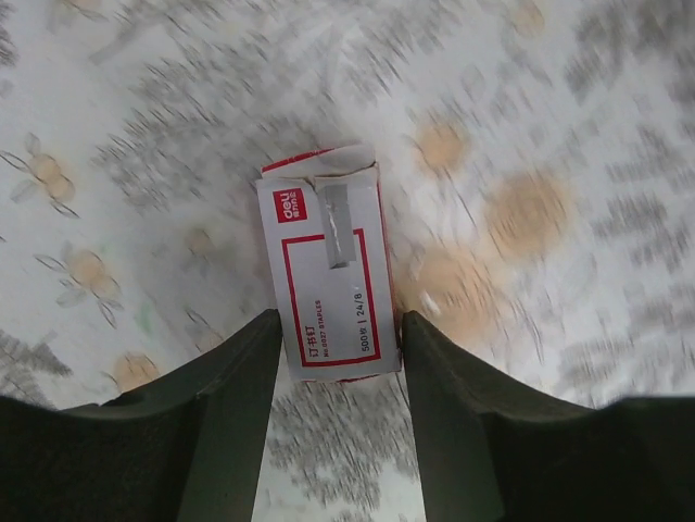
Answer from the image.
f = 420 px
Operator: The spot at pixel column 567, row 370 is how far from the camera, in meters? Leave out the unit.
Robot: 0.155
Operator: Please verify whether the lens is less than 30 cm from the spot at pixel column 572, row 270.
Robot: Yes.
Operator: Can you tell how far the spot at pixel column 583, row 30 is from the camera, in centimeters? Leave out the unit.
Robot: 13.5
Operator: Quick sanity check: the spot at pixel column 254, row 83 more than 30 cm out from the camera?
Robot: No.
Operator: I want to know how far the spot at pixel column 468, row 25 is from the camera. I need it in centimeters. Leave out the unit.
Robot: 13.5
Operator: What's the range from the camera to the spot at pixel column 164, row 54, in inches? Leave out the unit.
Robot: 5.4
